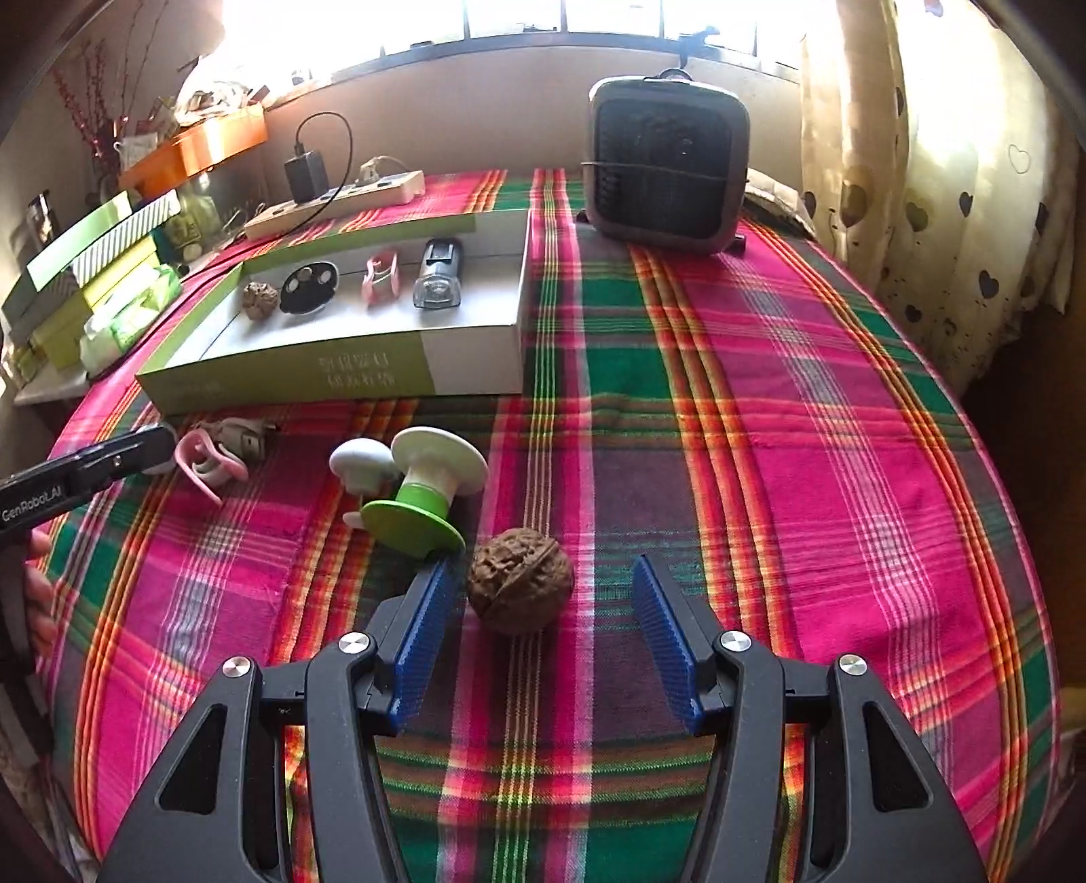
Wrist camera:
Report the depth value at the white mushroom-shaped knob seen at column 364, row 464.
13.4 centimeters
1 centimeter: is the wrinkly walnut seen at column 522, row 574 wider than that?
yes
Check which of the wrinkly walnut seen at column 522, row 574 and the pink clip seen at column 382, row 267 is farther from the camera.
the pink clip
